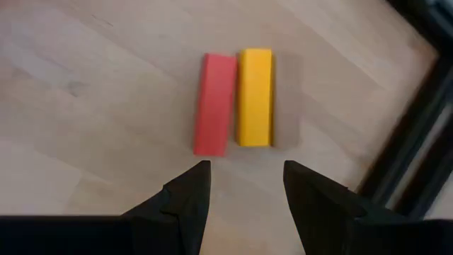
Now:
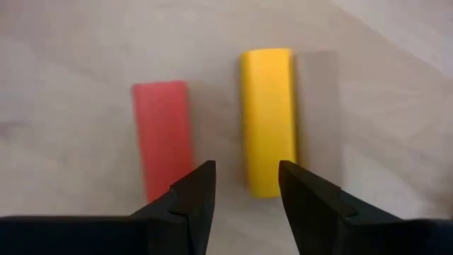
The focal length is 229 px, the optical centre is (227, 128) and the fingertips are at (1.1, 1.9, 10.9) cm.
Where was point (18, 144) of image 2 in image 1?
[76, 98]
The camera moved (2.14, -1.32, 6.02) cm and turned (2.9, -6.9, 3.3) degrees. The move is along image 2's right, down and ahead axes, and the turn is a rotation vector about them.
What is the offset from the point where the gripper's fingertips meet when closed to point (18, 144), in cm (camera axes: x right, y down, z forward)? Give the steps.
Same point in image 1: (76, 98)
Lens distortion: small
With the camera's turn undone = (76, 98) rotated by (-2.9, 6.9, -3.3) degrees = (112, 119)
Shift in x = 112 - 18 = 94 px
Pixels from centre = 112 - 227 = -115 px
Depth = (focal length * move right - pixels from centre * move ahead) / shift = (229 * 2.14 - (-115) * 6.02) / 94 = (490.06 - (-692.3)) / 94 = 1182.36 / 94 = 12.6 cm
Right of the camera = (x - centre x) * depth / focal length = (18 - 227) * 12.6 / 229 = -11.5 cm
Down from the camera = (y - centre y) * depth / focal length = (144 - 128) * 12.6 / 229 = 0.9 cm
Offset = (right, down, depth) - fingertips = (-11.5, 0.9, 12.6) - (1.1, 1.9, 10.9) = (-12.6, -1.0, 1.7) cm
Between the fingers? no
